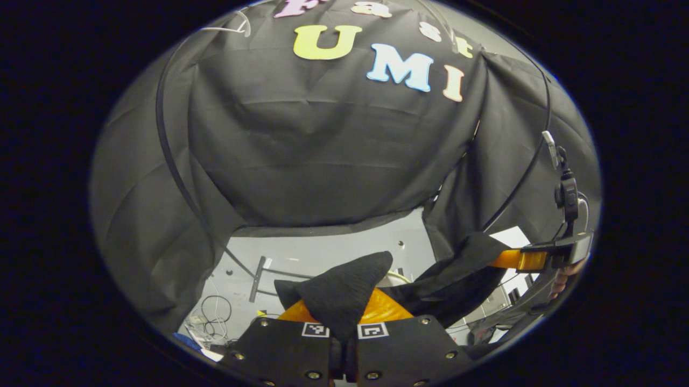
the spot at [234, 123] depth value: 616mm
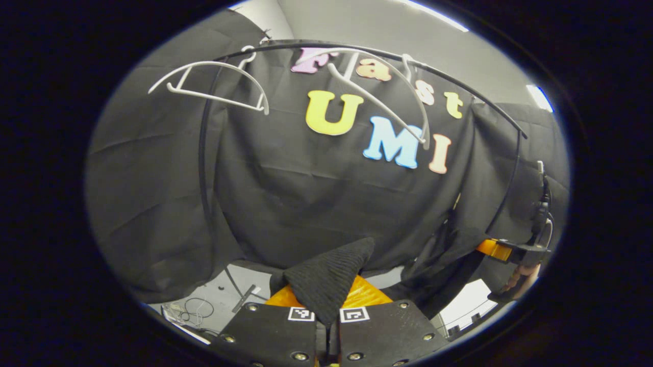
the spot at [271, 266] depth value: 1146mm
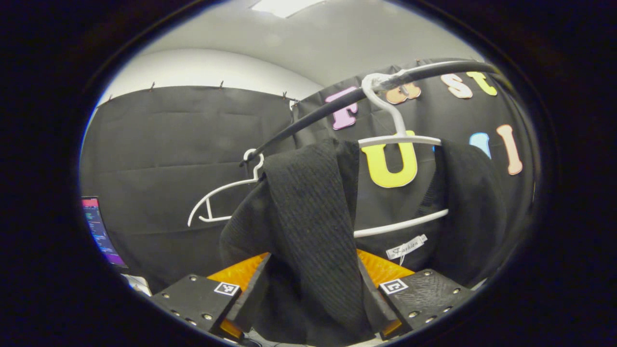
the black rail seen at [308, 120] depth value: 249mm
